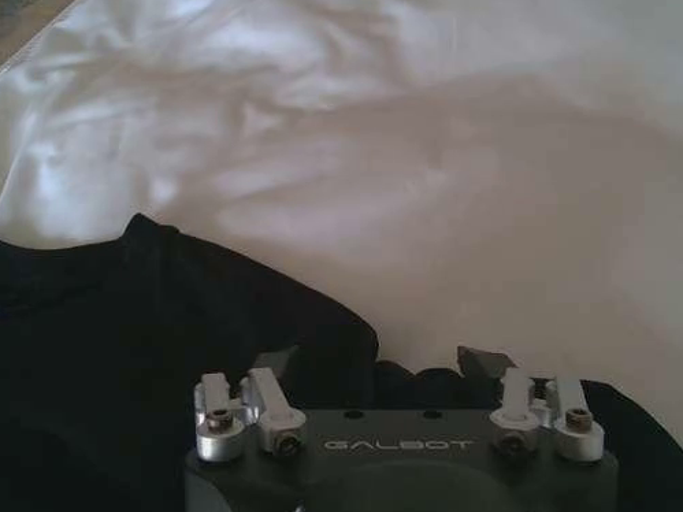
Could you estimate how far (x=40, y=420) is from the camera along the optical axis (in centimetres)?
25.2

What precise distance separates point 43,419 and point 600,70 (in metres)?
0.35

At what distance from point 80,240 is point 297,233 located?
14.6cm

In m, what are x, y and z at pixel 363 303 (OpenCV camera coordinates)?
(0.011, 0.023, 0.259)

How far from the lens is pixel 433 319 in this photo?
0.25 meters

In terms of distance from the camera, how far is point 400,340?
24.3 cm

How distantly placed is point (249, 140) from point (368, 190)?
98 mm

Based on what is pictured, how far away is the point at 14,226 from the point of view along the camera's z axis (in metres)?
0.36

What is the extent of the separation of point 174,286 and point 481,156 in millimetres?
178

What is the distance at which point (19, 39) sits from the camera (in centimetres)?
212.3

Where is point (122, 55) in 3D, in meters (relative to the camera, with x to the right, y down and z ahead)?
(-0.194, -0.179, 0.473)

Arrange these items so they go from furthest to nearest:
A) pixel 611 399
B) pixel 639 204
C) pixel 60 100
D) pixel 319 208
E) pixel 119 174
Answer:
pixel 60 100 > pixel 119 174 > pixel 319 208 > pixel 639 204 > pixel 611 399

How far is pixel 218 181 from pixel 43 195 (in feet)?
0.44

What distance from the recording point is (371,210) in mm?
289

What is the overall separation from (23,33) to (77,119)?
217.8 cm

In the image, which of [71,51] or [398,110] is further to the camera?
[71,51]

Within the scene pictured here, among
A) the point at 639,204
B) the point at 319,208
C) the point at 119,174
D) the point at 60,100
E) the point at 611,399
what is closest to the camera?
the point at 611,399

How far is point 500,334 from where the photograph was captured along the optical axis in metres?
0.23

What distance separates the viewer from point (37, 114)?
437mm

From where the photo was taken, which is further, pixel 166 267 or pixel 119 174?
pixel 119 174

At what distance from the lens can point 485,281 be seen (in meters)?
0.25

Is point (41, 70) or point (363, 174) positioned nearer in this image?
point (363, 174)

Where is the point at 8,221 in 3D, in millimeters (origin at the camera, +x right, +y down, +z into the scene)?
(-226, -24, 366)
